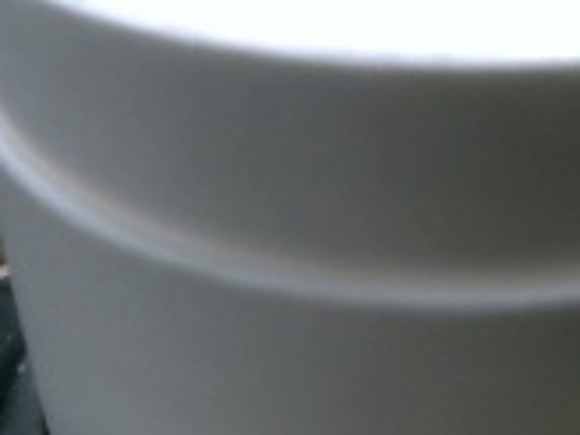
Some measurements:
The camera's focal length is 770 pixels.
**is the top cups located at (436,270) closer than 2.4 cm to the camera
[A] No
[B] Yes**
[A]

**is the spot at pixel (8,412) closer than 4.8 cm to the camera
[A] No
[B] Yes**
[A]

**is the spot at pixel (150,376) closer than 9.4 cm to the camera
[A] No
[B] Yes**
[B]

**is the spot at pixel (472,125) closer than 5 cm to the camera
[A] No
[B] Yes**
[B]

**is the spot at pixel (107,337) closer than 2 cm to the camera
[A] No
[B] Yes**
[A]

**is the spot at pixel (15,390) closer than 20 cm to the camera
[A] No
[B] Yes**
[B]

